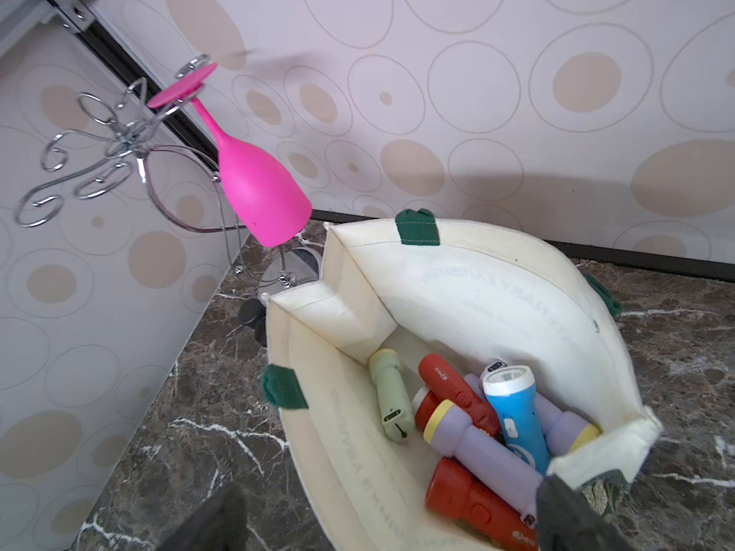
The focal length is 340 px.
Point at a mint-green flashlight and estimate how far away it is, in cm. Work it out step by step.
Position in the image: (390, 401)
Endpoints: (381, 349), (403, 442)
Span in the image = √((403 - 381)² + (442 - 349)²) = 96 px
True span ≈ 12.1 cm
Depth = focal length × true span / span in the image = 340 × 12.1 / 96 = 42.9 cm
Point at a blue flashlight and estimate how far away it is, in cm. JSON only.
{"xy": [512, 408], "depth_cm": 31.9}
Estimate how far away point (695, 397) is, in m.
0.364
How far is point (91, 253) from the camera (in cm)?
57.4
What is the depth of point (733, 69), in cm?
27.3
